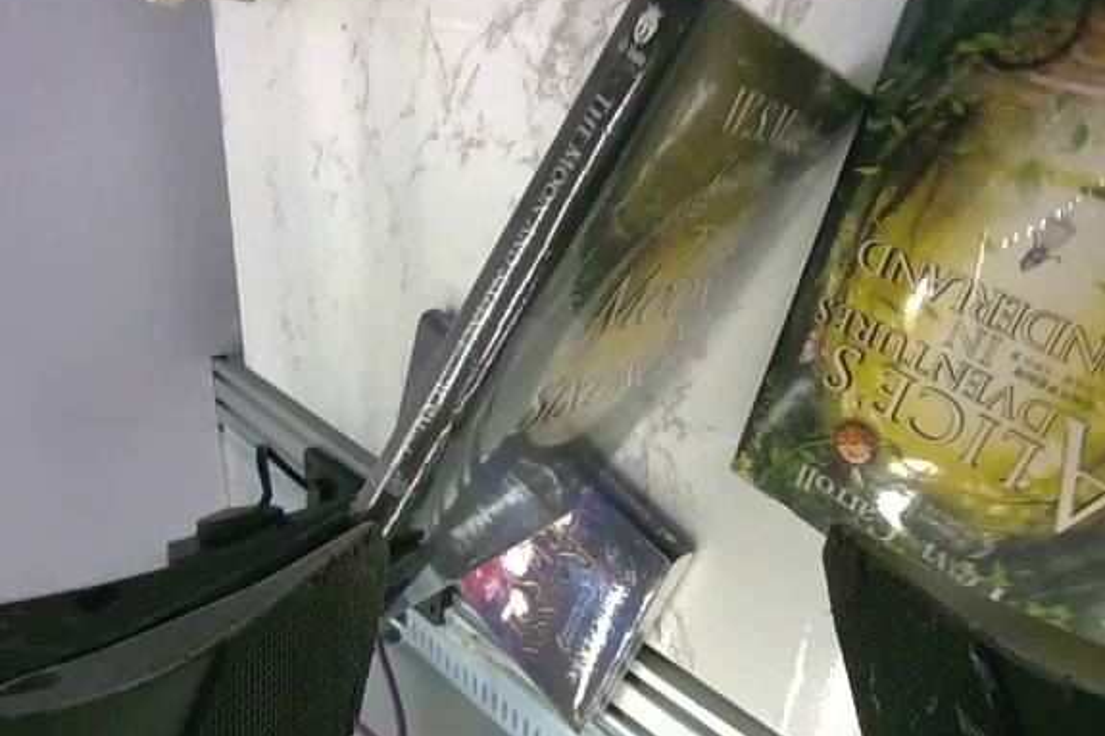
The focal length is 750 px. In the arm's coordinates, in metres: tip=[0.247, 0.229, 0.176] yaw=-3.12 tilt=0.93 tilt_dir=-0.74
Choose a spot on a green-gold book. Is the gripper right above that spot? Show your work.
Green-gold book: at (992, 392)
Where the gripper would land: (918, 403)
Offset right in the image ≈ 0.023 m
Offset up in the image ≈ 0.008 m
Image right, in the arm's axes = (cos(yaw), sin(yaw)) = (cos(-3.12), sin(-3.12)) = (-1.000, -0.022)
Image up, in the arm's axes = (-sin(yaw), cos(yaw)) = (0.022, -1.000)
Move = offset right × image right + offset up × image up = 0.023 × (-1.000, -0.022) + 0.008 × (0.022, -1.000) = (-0.023, -0.009) m
Target = tip + move = (0.247, 0.229) + (-0.023, -0.009) = (0.224, 0.220) m
Distance to move = √((-0.023)² + (-0.009)²) = 0.025 m
Lined up (within 0.02 m)? 0.025 ≥ 0.02, so no
